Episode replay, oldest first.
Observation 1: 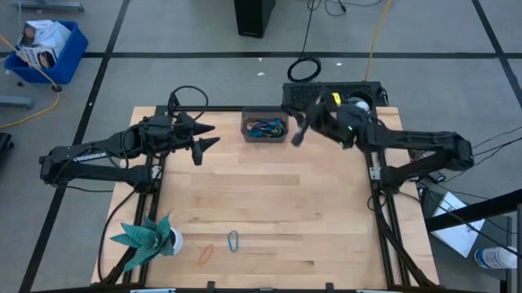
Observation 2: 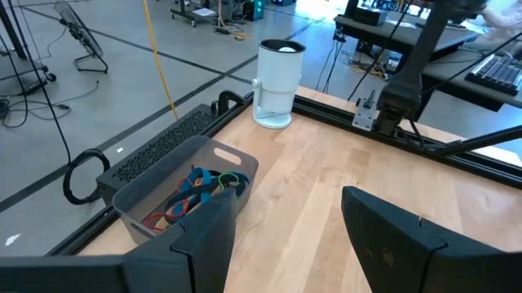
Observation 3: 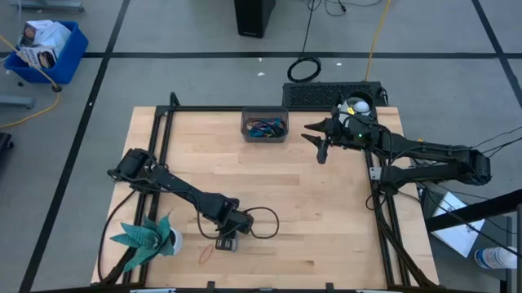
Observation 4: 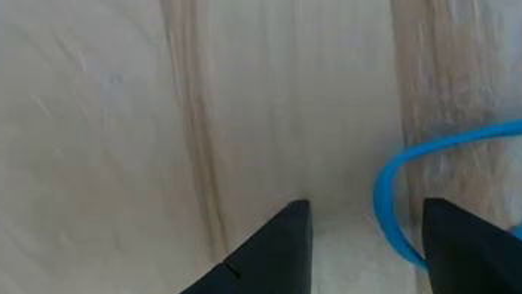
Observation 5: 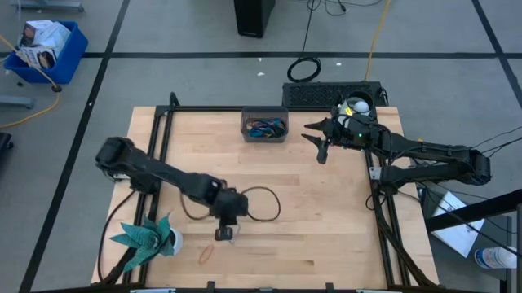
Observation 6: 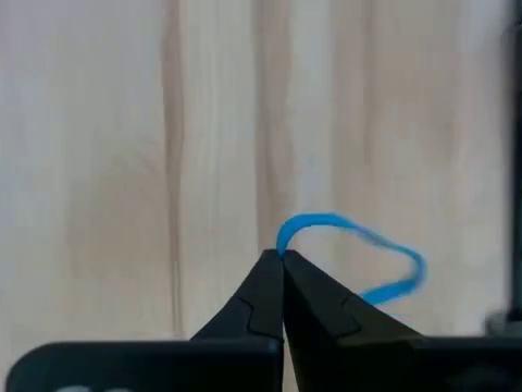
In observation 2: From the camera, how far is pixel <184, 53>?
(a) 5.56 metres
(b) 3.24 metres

b

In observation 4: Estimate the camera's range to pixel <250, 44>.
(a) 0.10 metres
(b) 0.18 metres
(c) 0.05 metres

a

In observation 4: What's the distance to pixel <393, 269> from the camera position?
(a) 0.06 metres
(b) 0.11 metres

b

